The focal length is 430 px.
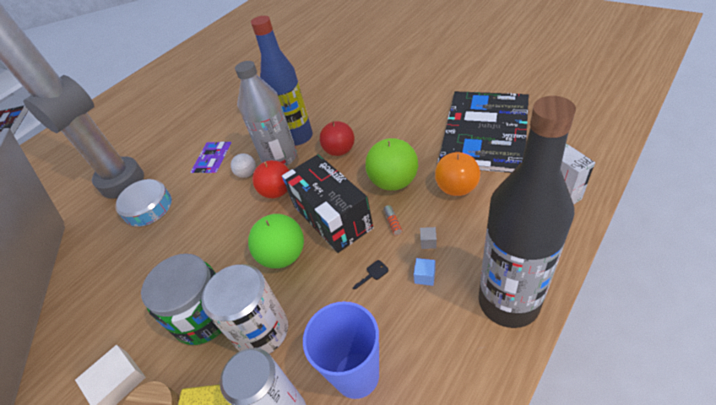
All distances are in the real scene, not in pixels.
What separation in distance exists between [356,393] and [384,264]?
7.31 inches

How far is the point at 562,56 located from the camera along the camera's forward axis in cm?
87.8

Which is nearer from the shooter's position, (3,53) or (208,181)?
(3,53)

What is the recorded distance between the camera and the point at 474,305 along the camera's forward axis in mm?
553

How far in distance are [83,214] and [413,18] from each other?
0.846m

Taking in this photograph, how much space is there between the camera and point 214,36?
1172mm

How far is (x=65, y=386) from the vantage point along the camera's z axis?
1.846ft

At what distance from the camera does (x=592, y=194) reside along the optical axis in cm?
64.1

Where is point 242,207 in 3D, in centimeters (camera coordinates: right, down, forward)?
(-19.5, 0.9, 72.9)

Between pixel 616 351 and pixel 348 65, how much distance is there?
102.5 centimetres

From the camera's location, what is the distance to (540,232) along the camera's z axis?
38.6 centimetres

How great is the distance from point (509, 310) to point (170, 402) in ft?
1.330

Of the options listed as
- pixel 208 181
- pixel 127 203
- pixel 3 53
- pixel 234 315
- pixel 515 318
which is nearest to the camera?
pixel 234 315

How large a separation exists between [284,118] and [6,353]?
0.494m

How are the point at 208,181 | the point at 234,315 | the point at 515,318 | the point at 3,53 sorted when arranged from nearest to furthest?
the point at 234,315 → the point at 515,318 → the point at 3,53 → the point at 208,181

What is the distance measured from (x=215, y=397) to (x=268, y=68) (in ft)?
1.606

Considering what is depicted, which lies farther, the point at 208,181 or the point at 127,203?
the point at 208,181

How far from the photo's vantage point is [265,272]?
0.635 m

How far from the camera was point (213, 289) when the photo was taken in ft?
1.625

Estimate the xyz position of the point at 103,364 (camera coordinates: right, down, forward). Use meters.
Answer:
(-0.322, 0.205, 0.546)

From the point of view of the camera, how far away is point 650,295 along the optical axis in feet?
4.085

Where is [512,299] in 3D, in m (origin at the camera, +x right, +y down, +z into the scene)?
(0.171, 0.108, 0.478)

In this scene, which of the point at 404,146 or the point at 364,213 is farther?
the point at 404,146
